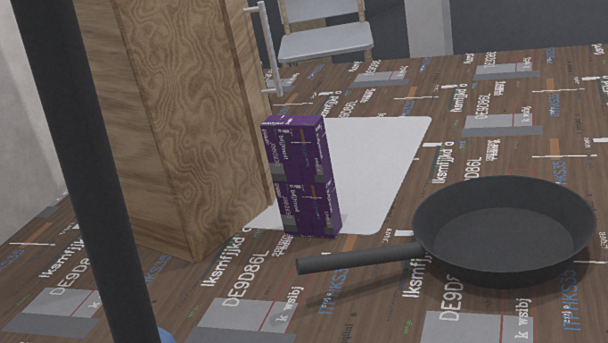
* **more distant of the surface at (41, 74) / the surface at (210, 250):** the surface at (210, 250)
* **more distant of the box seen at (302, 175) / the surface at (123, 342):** the box seen at (302, 175)
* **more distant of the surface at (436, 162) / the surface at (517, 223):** the surface at (436, 162)
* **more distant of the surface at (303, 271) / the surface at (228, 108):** the surface at (228, 108)
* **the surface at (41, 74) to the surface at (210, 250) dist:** 55.7 cm
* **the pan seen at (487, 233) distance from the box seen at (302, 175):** 27.8 cm
